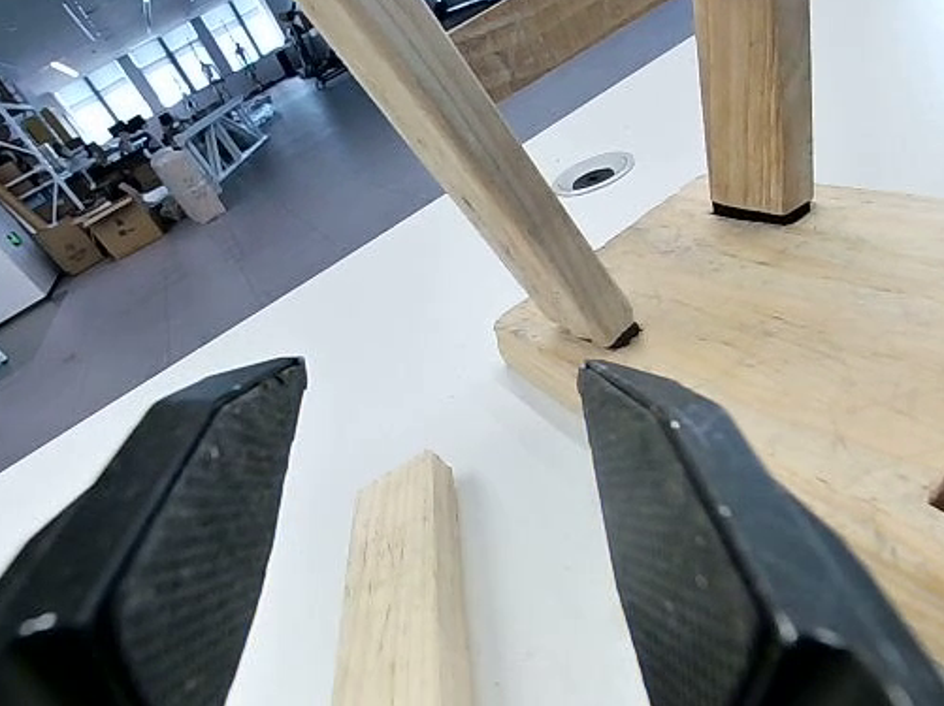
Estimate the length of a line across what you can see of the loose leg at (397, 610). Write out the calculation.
Actual size: about 3.8 cm
Edge pixels: (341, 610), (466, 610)
Apparent size = 466 - 341 = 125 px
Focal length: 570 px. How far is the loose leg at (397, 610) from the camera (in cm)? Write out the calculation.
Distance = focal length * actual size / apparent size = 570 * 3.8 / 125 = 17.3 cm
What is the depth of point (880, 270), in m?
0.186
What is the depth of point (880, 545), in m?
0.125
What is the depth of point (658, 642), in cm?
7.0
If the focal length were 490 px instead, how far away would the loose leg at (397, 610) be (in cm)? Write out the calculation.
Distance = focal length * actual size / apparent size = 490 * 3.8 / 125 = 14.9 cm
